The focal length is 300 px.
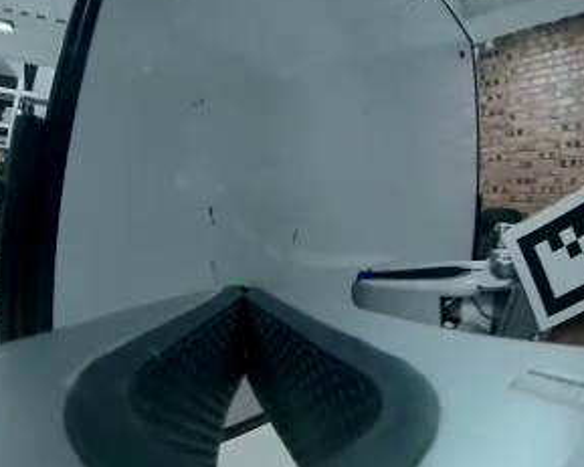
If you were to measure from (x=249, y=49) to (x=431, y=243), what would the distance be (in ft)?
2.015

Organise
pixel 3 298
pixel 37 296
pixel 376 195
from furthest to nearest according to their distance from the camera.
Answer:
pixel 376 195, pixel 37 296, pixel 3 298

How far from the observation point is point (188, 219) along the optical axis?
265mm

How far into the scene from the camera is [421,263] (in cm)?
68.4

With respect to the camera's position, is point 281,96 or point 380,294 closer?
point 380,294

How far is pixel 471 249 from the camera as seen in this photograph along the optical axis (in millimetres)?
1053

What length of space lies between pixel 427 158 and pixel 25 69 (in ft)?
15.276

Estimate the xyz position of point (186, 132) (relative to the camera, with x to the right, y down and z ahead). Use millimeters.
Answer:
(-92, -86, 245)

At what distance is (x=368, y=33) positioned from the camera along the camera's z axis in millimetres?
427

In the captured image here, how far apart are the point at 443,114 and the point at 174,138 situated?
0.711m

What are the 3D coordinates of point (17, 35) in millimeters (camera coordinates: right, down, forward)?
(-3116, -2054, 2108)

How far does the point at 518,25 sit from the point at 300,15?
2.701m

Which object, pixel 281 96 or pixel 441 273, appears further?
pixel 281 96

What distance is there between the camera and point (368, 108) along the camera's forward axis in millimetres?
448

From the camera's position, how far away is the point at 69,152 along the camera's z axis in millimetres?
181

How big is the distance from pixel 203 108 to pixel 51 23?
3678mm

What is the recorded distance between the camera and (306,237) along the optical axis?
0.383m

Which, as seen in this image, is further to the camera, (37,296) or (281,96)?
(281,96)

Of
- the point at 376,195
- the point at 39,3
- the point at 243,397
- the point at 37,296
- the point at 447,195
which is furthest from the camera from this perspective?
the point at 39,3

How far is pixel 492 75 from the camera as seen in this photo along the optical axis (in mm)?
2098

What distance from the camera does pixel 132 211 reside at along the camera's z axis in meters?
0.226

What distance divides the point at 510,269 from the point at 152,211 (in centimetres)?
26.1

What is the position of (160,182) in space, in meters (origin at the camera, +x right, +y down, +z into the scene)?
(-0.109, -0.039, 0.239)
